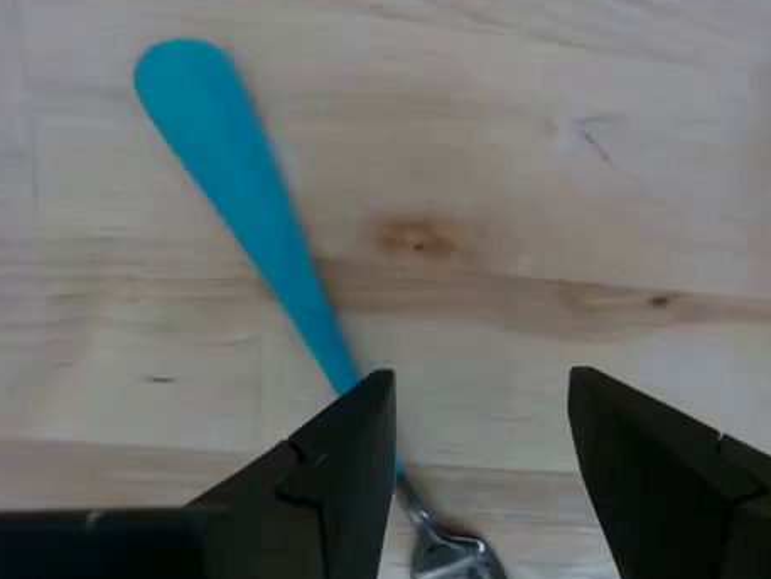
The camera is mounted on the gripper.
Question: For alignment with the teal utensil seen at [189, 85], how should the TCP move sideways and vertically in the tool frame?
Answer: Left by 0.057 m / up by 0.057 m

Question: How far away along the pointing direction is the teal utensil seen at [189, 85] from the gripper fingertips?
Answer: 0.018 m

